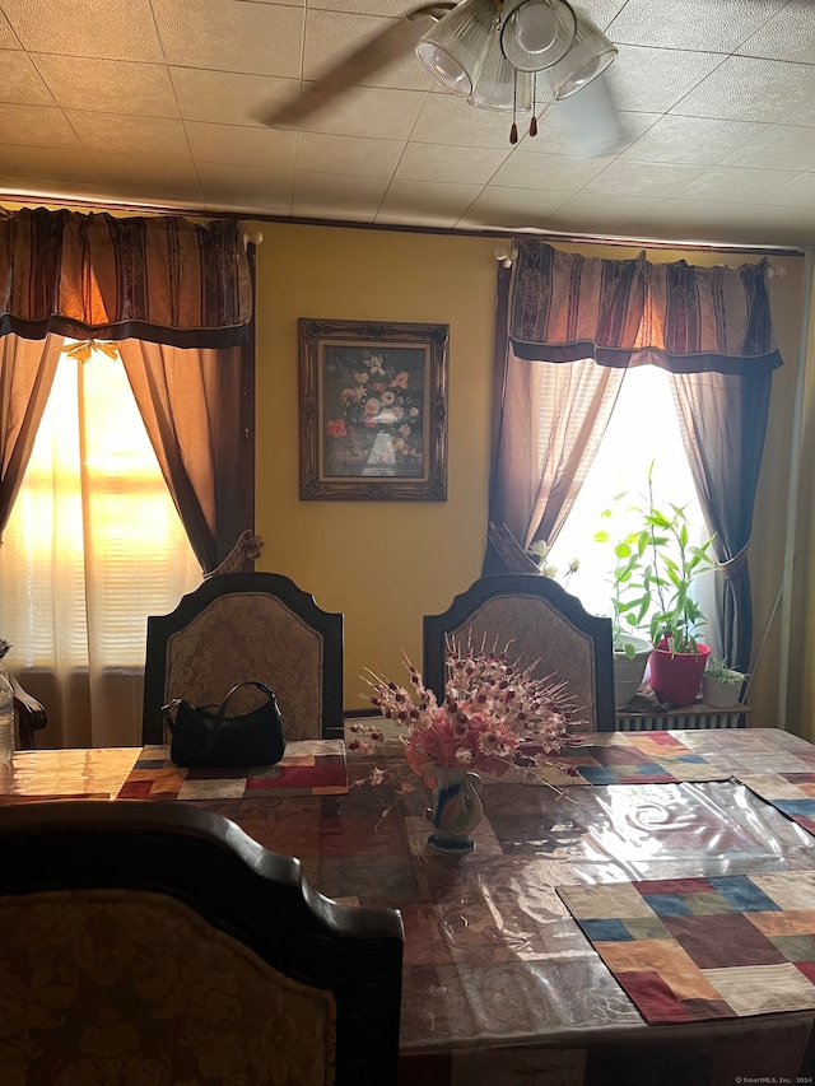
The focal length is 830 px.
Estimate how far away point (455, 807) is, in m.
1.438
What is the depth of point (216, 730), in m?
1.795
